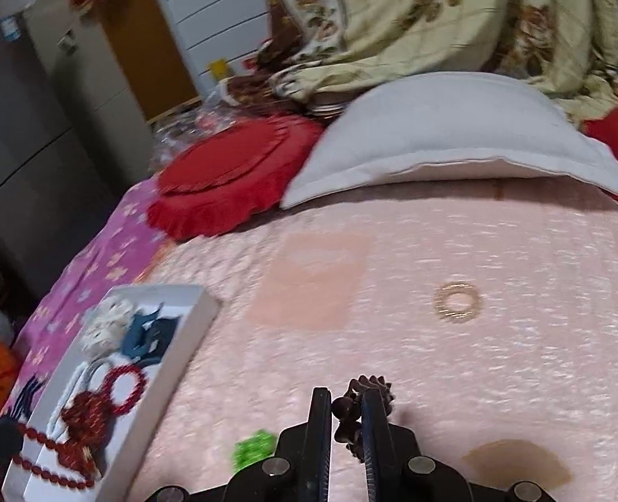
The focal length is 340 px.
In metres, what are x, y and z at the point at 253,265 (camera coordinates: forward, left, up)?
(0.405, 0.066, -0.017)

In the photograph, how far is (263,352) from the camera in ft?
0.974

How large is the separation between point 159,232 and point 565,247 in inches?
24.99

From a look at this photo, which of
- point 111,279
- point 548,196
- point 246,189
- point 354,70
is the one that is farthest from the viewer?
point 354,70

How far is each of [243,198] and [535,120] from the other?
381 mm

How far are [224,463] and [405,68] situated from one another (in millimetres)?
811

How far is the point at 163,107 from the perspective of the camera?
127.9 centimetres

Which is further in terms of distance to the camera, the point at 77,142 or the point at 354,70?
the point at 77,142

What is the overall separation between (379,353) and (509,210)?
0.750 feet

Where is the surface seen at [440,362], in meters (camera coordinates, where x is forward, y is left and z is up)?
(0.233, -0.098, -0.081)

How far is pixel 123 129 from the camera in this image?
145.1 centimetres

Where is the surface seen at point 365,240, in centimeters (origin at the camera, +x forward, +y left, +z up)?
(37.3, -6.1, 1.2)

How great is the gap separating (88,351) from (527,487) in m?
0.442

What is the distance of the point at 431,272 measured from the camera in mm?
306

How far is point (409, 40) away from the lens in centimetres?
72.3

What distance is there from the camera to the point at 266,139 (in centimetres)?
50.6

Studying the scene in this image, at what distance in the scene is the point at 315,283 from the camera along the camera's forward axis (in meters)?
0.345

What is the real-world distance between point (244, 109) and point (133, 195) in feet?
1.176

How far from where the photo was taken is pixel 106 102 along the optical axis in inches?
53.52

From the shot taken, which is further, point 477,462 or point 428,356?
point 428,356

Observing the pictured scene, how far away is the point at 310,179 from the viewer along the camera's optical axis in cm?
44.5

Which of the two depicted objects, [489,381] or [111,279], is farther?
[111,279]

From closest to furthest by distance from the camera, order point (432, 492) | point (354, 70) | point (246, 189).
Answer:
point (432, 492) → point (246, 189) → point (354, 70)
